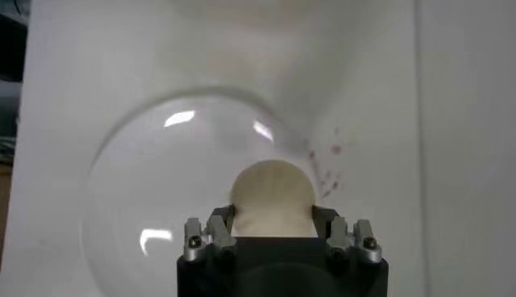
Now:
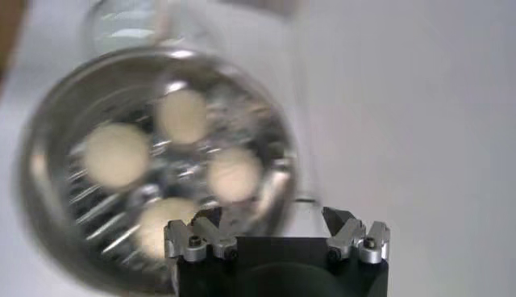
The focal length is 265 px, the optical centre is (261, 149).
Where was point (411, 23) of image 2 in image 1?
out of view
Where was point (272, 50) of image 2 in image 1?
out of view
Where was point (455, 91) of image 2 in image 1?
out of view
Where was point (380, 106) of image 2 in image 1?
out of view
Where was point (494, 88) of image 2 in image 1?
out of view
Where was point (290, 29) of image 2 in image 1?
out of view
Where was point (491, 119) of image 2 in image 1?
out of view
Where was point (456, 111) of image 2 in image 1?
out of view
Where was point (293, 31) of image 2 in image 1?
out of view
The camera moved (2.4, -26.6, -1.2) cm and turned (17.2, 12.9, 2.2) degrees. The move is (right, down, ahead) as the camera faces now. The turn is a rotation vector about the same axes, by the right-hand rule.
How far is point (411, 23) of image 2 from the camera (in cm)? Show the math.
Match in image 1: out of view, so can't triangulate
Depth: about 40.3 cm
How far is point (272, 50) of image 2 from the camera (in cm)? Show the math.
Match in image 1: out of view, so can't triangulate
Depth: about 72.2 cm
